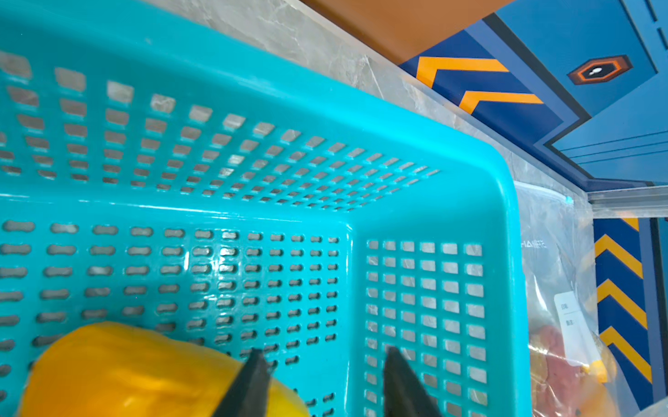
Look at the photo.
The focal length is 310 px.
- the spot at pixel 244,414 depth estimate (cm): 7.1
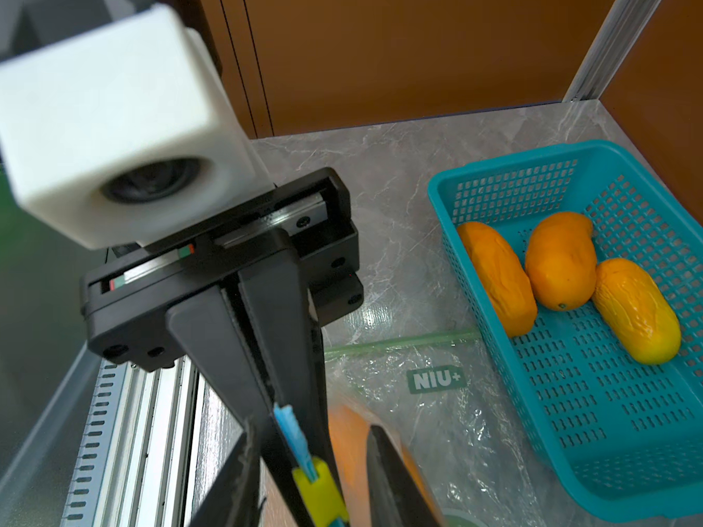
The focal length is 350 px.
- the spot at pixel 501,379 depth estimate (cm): 44.4
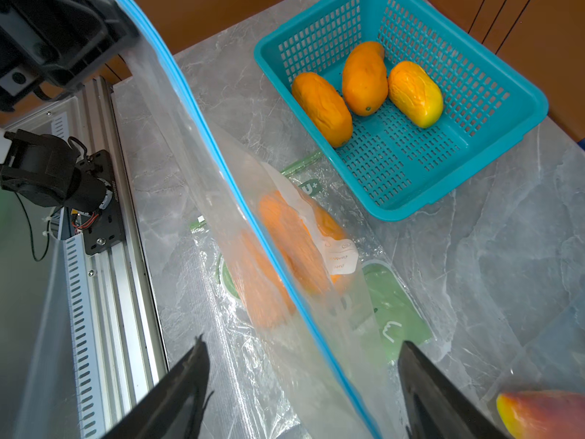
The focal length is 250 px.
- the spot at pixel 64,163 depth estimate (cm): 39.3
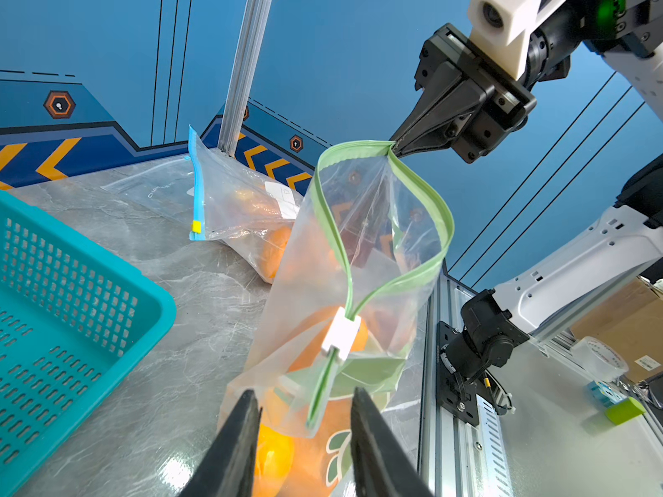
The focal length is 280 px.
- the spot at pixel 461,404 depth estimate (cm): 48.1
